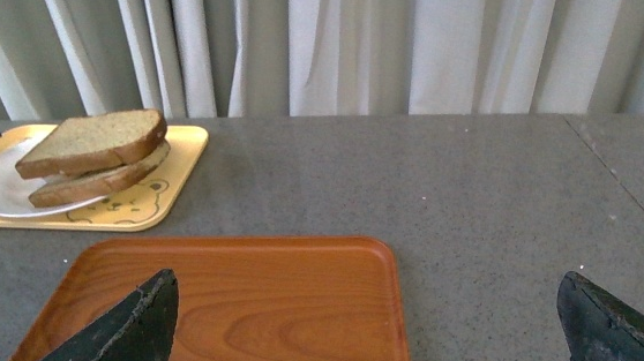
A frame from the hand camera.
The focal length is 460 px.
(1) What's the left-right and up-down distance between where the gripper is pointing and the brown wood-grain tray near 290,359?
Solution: Left by 40 millimeters; down by 227 millimeters.
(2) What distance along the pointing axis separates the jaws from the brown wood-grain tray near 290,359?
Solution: 161 millimeters.
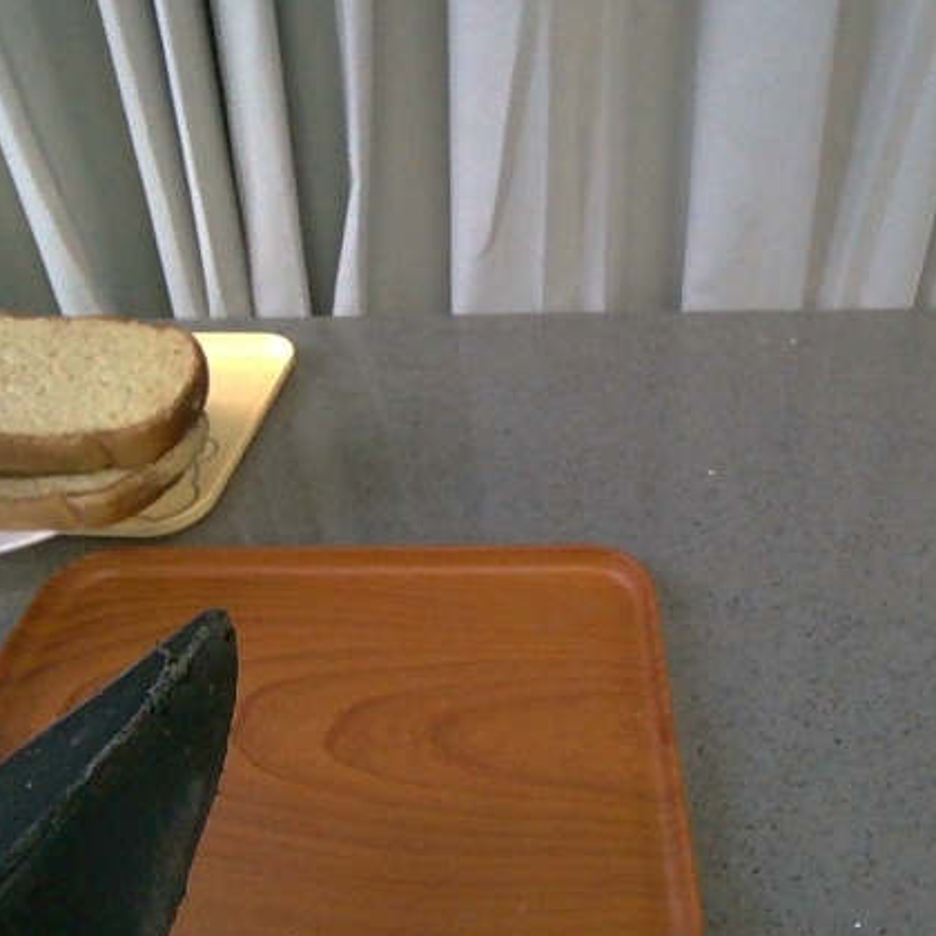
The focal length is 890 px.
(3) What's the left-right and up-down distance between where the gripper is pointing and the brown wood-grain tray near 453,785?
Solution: Left by 39 millimeters; down by 227 millimeters.
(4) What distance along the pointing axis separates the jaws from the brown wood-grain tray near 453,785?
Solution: 160 millimeters.
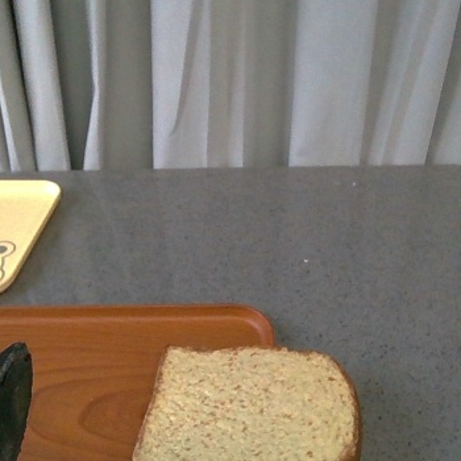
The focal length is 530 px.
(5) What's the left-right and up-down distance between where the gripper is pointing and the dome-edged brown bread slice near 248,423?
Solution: Right by 19 millimeters; down by 201 millimeters.
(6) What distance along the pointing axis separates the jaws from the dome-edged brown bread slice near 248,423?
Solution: 158 millimeters.
